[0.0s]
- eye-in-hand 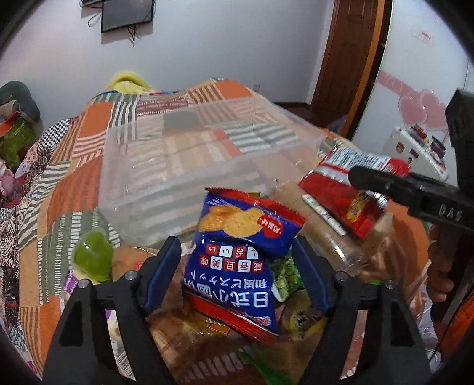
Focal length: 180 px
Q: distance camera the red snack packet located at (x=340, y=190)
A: 15.4 cm.
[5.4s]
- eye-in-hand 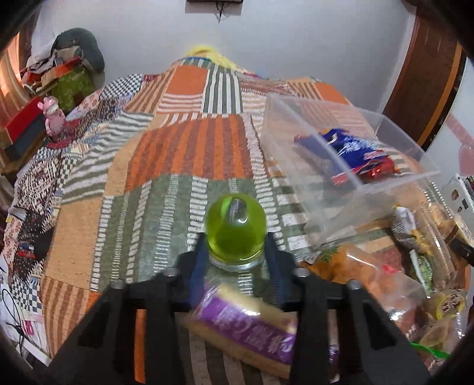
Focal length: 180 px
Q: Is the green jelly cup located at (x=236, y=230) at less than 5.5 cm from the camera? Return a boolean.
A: false
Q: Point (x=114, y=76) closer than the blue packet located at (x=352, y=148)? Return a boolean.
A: false
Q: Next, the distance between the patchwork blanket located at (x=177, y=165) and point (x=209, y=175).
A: About 3.8 cm.
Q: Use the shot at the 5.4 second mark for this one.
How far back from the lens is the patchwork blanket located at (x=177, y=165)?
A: It's roughly 19.7 cm from the lens.
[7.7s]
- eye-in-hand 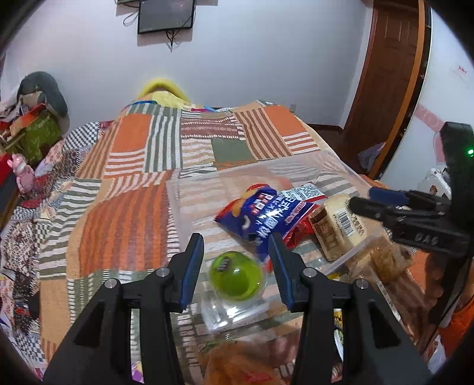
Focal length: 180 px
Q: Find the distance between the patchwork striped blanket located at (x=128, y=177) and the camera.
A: Roughly 39.6 cm from the viewpoint.
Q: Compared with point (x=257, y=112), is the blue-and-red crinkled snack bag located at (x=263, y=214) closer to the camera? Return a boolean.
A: true
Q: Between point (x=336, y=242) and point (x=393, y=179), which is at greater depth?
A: Point (x=393, y=179) is the more distant one.
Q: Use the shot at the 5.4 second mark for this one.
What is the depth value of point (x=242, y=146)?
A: The camera is 24.2 cm from point (x=242, y=146).
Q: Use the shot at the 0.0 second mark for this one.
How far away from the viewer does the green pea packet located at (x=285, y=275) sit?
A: It's 12.8 cm away.
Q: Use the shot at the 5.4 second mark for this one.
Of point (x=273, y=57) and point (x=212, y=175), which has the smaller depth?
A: Point (x=212, y=175) sits closer.
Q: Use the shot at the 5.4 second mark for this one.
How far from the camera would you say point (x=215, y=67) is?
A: 57.1 cm or so.
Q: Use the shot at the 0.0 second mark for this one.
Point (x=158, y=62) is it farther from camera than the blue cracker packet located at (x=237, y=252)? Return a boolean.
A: true
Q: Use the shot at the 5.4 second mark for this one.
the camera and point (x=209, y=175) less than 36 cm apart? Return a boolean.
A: true
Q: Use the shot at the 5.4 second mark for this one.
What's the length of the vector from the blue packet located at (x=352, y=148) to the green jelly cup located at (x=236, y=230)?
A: About 16.0 cm.
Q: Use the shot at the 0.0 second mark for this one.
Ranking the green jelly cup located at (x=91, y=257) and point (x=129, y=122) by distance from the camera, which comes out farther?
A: Point (x=129, y=122) is farther.
